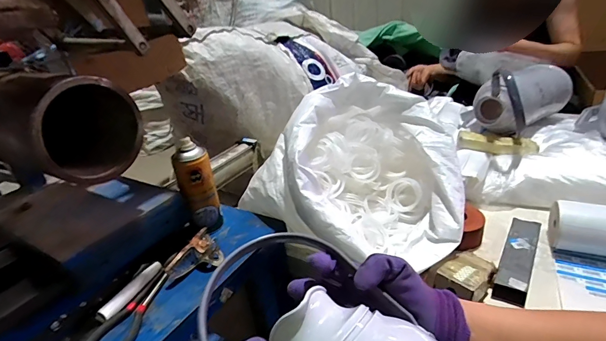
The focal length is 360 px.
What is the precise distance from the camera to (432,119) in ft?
2.286

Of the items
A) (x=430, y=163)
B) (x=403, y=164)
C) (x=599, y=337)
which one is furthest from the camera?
(x=403, y=164)

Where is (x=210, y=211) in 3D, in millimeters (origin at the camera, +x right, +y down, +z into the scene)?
(-172, 76, 669)

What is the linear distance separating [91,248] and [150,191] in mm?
160

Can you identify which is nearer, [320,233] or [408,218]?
[320,233]

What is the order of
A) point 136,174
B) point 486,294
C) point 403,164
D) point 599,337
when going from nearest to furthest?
point 599,337, point 486,294, point 403,164, point 136,174

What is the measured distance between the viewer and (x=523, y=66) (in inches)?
48.77

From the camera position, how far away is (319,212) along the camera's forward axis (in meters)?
0.570

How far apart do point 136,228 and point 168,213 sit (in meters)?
0.059

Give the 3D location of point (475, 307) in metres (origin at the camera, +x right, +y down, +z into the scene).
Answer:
(0.185, 0.146, 0.384)

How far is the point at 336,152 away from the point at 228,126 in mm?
355

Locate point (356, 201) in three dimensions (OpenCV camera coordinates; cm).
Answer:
(10.4, 6.0, 69.9)

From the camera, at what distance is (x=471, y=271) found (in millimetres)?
559

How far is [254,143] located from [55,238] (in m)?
0.452

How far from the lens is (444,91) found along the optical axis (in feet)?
6.263

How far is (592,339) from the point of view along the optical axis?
0.343 m

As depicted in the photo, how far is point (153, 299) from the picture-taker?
54.8cm

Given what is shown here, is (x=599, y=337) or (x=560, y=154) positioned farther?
(x=560, y=154)

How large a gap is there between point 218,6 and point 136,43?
163.1cm

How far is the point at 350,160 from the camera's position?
0.698m

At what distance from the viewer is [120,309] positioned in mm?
527

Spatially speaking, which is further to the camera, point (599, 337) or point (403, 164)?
point (403, 164)

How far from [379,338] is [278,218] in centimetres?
43.2
